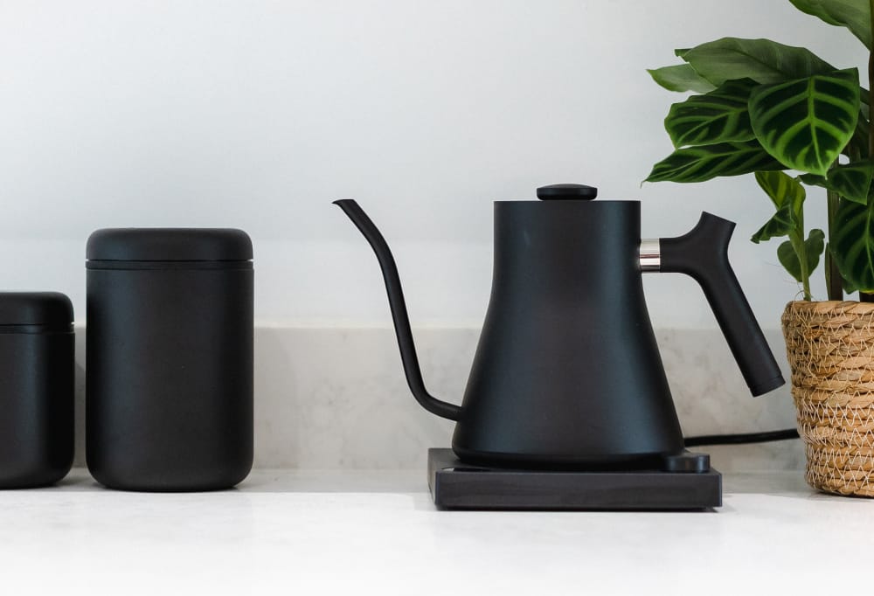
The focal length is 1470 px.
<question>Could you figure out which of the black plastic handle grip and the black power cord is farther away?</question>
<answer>the black power cord</answer>
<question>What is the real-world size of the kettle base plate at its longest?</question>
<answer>0.185 metres</answer>
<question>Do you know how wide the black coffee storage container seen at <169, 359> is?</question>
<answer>0.108 metres</answer>
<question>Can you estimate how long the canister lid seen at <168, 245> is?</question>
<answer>0.107 metres</answer>
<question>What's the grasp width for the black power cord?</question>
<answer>0.007 metres</answer>
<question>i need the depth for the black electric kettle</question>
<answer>0.952 metres</answer>
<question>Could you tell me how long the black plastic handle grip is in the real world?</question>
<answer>0.115 metres</answer>
